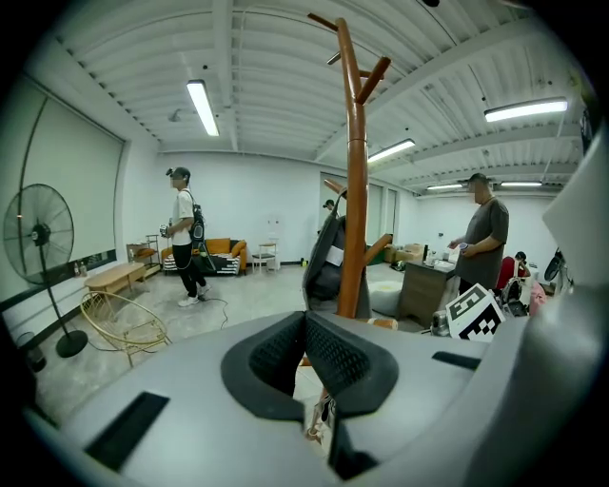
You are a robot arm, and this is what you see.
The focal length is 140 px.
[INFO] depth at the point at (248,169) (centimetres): 419.5
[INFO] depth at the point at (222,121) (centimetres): 261.2
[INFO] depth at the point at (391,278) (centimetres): 403.8
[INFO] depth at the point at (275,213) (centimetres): 468.1
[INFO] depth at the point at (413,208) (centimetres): 655.5
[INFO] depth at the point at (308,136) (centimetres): 356.0
